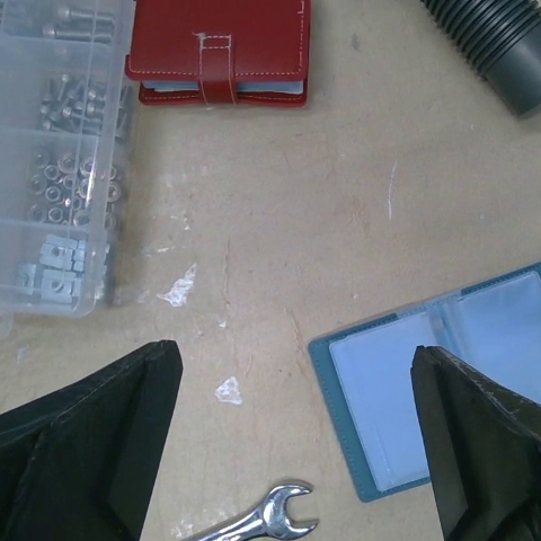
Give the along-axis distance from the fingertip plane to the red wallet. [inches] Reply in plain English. The fingertips would draw even with the red wallet after a forward move of 7.8 inches.
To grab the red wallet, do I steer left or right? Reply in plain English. In the photo, the red wallet is found to the left of the gripper.
